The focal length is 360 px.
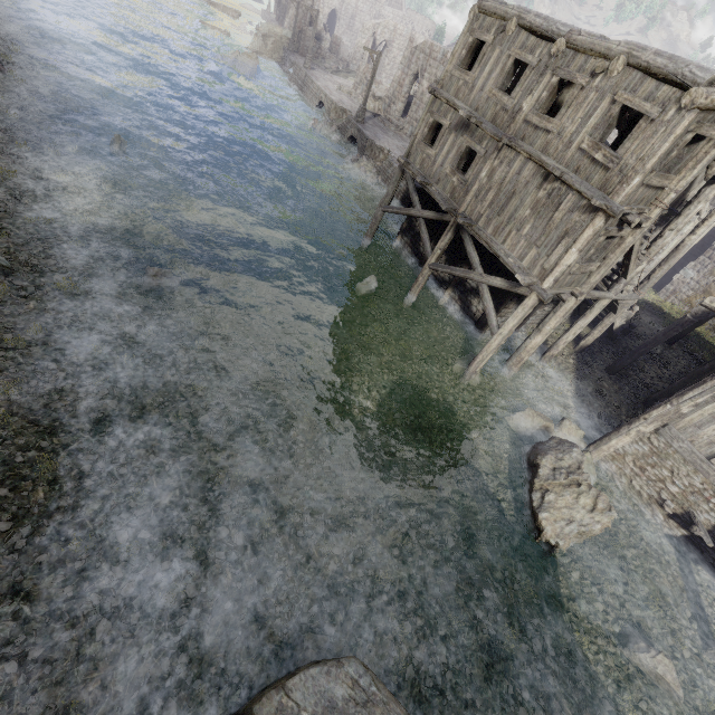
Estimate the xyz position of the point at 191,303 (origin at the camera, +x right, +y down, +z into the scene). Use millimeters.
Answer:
(-5714, -1866, 12312)

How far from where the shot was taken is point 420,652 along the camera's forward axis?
24.6 ft

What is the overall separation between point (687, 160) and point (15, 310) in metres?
18.3

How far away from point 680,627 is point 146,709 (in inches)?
506

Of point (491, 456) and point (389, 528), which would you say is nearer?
point (389, 528)

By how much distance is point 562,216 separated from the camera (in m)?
10.9

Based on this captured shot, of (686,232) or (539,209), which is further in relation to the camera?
(686,232)

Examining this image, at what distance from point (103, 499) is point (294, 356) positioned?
655cm

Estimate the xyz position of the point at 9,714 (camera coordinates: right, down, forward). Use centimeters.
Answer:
(-483, 495, 496)

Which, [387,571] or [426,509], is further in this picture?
[426,509]

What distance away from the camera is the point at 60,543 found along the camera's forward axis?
647cm

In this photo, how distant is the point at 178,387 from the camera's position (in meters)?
9.84

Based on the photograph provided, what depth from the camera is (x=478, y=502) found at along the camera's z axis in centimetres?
1061

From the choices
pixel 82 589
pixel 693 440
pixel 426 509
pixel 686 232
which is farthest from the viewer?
pixel 686 232

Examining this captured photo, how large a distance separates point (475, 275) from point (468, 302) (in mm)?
3180

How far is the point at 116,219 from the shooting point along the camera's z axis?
45.7 ft

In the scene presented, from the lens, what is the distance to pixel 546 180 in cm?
1117

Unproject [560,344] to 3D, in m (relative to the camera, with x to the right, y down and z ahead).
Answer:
(8.85, -0.56, 15.60)

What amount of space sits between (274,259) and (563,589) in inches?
609

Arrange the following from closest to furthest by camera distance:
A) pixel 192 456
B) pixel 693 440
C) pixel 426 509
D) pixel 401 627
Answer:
pixel 401 627 → pixel 192 456 → pixel 426 509 → pixel 693 440

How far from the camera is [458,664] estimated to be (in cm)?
758

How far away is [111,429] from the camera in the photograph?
8.24 meters

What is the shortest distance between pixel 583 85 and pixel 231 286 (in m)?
12.8
